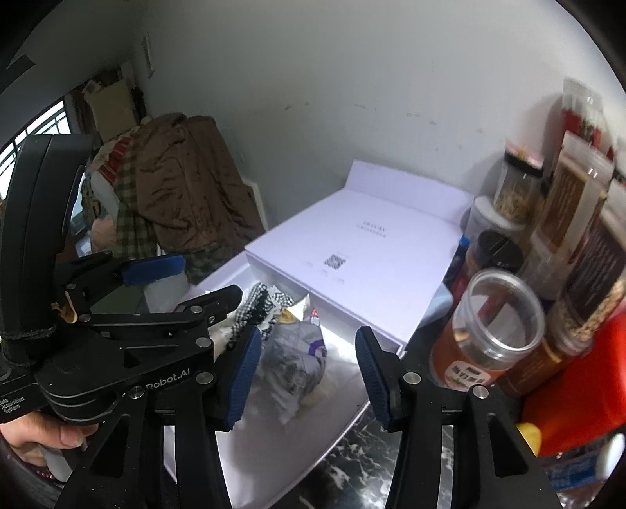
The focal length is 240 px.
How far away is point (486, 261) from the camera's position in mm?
193

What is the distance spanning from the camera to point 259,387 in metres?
0.23

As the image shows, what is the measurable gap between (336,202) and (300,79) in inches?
11.67

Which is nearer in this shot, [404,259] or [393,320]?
[393,320]

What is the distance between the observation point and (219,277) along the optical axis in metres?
0.29

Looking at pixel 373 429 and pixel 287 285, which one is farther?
pixel 287 285

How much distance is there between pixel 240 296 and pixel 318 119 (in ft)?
1.43

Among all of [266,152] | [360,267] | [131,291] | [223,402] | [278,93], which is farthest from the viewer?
[131,291]

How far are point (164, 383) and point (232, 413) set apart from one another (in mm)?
36

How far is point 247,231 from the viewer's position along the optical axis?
791 millimetres

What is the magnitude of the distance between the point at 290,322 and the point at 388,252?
0.14m

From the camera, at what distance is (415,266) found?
25.2cm

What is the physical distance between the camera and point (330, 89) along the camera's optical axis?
0.36m

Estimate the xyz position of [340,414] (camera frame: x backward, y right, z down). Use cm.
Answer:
(-20.0, 3.0, 14.0)

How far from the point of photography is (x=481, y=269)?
19.9 cm

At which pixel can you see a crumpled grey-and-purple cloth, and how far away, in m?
(294, 360), 0.165 m

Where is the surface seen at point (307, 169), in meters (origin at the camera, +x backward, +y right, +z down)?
(-0.557, -0.005, -0.239)

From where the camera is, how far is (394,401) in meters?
0.07
